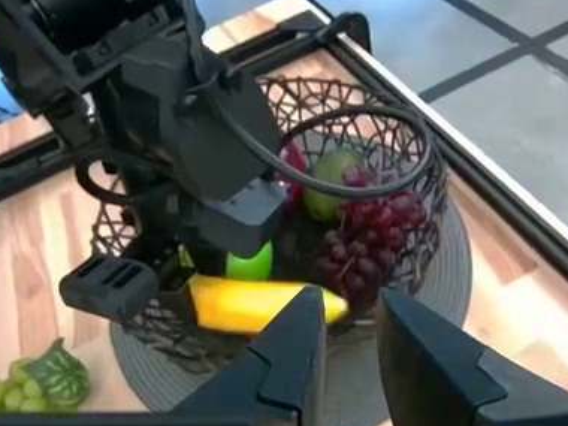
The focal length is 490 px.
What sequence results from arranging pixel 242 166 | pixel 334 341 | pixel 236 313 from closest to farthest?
pixel 242 166 → pixel 236 313 → pixel 334 341

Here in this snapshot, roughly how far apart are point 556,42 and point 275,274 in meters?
1.927

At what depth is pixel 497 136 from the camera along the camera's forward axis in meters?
1.642

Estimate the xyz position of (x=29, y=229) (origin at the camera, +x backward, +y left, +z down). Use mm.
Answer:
(-638, 323, 22)

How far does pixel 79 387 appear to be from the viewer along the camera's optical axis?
44.7 cm

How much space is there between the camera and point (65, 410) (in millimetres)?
444

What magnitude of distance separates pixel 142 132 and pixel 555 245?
0.376 m

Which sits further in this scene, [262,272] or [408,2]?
[408,2]

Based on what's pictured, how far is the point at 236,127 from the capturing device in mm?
249

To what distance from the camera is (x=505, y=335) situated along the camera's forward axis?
0.402 meters

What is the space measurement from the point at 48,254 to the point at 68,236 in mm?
30

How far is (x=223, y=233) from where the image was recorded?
317mm

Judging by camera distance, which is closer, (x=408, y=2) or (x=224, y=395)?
(x=224, y=395)

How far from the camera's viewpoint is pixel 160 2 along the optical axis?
0.269 meters

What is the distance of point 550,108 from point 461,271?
1510 mm

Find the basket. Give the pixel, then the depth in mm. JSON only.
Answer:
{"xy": [180, 334], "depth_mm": 386}

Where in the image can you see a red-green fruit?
[332,175]

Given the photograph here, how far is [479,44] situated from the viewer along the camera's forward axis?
2.001 m

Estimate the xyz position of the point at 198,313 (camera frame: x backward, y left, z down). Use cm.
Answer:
(-37.6, 6.5, 7.7)
